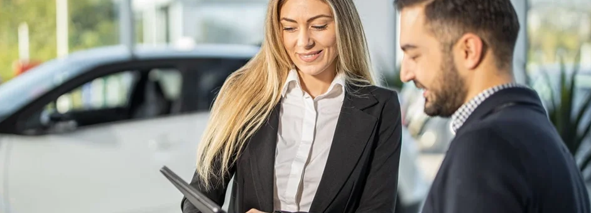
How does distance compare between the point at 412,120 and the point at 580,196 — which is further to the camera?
the point at 412,120

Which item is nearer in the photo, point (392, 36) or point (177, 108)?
point (177, 108)

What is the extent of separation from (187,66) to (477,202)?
3.49m

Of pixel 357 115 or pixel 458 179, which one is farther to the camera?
pixel 357 115

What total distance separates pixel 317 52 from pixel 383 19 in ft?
16.4

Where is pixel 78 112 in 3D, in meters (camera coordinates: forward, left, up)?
(4.42, 1.25, -0.04)

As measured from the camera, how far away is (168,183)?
424 centimetres

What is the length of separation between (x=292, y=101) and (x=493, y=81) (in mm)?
816

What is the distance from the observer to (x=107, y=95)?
4.49 meters

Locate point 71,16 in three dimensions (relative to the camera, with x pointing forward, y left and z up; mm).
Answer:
(7089, 2068, 834)

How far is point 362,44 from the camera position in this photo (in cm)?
198

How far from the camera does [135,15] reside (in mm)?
7320

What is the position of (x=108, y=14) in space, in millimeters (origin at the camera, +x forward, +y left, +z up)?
(7253, 1760, 871)

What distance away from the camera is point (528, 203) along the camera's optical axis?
43.2 inches

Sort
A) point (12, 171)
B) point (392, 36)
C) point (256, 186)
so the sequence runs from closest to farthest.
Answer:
point (256, 186)
point (12, 171)
point (392, 36)

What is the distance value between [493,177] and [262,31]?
1107mm

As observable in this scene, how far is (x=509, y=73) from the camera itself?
1.24 m

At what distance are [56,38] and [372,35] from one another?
9.48 ft

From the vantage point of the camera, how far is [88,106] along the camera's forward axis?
14.7 feet

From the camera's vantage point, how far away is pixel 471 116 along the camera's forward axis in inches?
46.9

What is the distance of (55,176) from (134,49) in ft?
3.12

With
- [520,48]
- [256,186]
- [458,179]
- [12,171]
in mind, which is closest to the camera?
[458,179]

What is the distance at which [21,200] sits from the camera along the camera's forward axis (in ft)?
13.1
